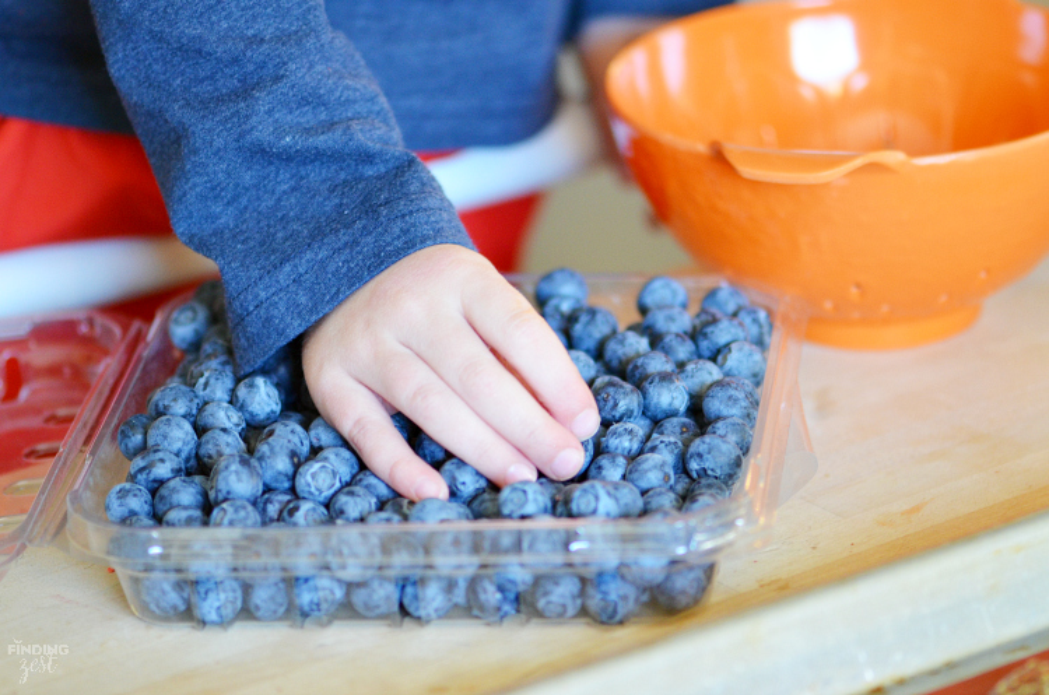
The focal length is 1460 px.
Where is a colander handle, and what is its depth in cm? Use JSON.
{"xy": [803, 162], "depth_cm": 44.4}
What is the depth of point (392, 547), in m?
0.359
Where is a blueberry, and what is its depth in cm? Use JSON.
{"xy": [439, 511], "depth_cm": 37.1}
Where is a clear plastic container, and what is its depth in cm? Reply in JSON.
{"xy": [448, 548], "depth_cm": 35.8}
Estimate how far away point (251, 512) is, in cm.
37.1
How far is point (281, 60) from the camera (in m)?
0.431
